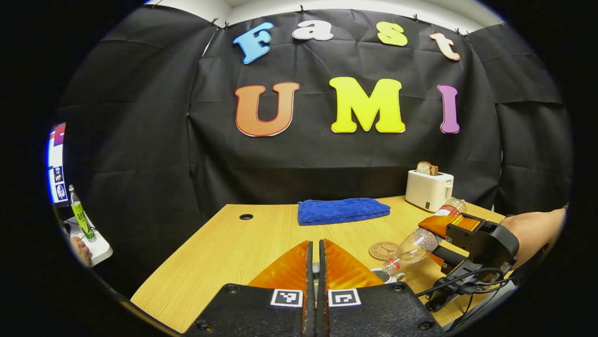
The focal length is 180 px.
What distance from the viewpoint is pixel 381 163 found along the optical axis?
2.313ft

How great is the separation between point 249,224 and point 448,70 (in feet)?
4.196

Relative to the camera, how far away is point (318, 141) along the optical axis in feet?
2.407

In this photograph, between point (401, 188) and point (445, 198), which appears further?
point (401, 188)

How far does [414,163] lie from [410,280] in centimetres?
62.1

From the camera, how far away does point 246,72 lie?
765mm

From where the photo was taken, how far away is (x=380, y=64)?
0.664 meters

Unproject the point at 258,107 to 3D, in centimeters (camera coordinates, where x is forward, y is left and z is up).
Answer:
(75.7, 19.3, 31.4)

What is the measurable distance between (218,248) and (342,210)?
0.429m

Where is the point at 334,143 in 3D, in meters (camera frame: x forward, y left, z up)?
(0.727, -0.151, 0.118)

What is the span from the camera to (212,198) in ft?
2.626

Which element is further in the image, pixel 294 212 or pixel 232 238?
pixel 294 212

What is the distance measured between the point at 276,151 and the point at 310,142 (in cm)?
15.2

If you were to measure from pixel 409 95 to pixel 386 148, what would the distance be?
0.337m

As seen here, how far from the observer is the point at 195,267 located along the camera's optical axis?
0.296 metres

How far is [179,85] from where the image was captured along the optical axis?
639 mm

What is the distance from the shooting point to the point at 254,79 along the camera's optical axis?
30.02 inches

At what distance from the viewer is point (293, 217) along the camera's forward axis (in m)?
0.627

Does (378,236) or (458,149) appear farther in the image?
(458,149)

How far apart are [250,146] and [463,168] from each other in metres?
1.078

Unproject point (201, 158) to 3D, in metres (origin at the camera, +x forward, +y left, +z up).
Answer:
(0.779, 0.486, 0.057)
